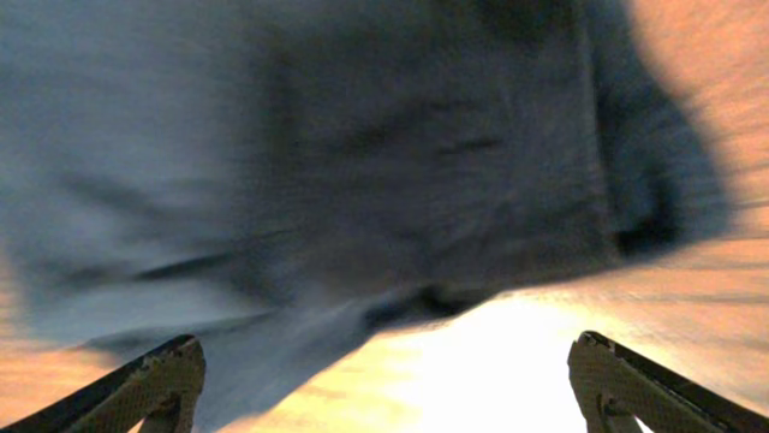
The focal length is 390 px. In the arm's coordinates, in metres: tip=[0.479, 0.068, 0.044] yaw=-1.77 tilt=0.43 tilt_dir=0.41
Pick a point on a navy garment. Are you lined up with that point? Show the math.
Navy garment: at (303, 168)
Spot straight below the gripper: (420, 295)
Error right in the picture ≈ -0.046 m
Error up in the picture ≈ 0.046 m
Picture right, in the arm's axes = (cos(yaw), sin(yaw)) = (cos(-1.77), sin(-1.77)) = (-0.198, -0.980)
Picture up, in the arm's axes = (-sin(yaw), cos(yaw)) = (0.980, -0.198)
Move = error right × picture right + error up × picture up = -0.046 × (-0.198, -0.980) + 0.046 × (0.980, -0.198) = (0.054, 0.036) m
Goal = tip + move = (0.479, 0.068) + (0.054, 0.036) = (0.533, 0.104) m
Length of the move = √(0.054² + 0.036²) = 0.065 m
Lined up (within 0.02 m)? 0.065 ≥ 0.02, so no
